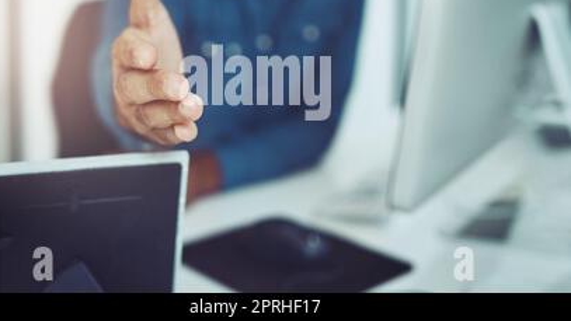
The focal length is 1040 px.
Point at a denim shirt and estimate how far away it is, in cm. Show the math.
Position in the image: (250, 35)
Endpoints: (93, 72), (359, 27)
Size in the image = sqrt((359 - 93)^2 + (72 - 27)^2) = 270 px
Actual size ≈ 46.0 cm
Distance from the camera = focal length * actual size / size in the image = 1040 * 46.0 / 270 = 177.2 cm
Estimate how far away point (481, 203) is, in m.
1.382
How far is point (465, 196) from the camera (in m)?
1.391
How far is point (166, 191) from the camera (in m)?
1.009
